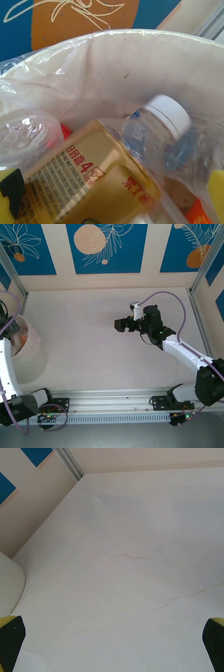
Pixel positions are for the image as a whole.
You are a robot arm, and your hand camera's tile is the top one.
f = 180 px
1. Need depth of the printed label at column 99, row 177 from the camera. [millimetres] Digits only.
93
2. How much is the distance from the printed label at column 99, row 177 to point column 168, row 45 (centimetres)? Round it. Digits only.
10
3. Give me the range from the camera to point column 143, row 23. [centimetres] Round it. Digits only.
28
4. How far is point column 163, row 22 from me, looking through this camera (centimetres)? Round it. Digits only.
33
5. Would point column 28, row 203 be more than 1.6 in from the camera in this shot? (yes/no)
yes
